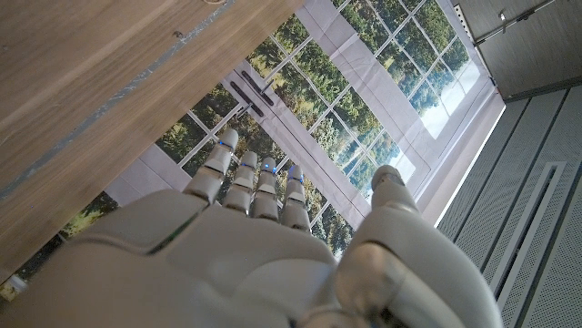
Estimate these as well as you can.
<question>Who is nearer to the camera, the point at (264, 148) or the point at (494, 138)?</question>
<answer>the point at (264, 148)</answer>
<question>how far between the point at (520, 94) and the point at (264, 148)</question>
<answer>~94.1 inches</answer>
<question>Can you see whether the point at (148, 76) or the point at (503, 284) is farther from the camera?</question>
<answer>the point at (503, 284)</answer>
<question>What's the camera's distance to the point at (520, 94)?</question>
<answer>~68.4 inches</answer>
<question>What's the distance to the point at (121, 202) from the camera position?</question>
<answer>~19.9 inches</answer>
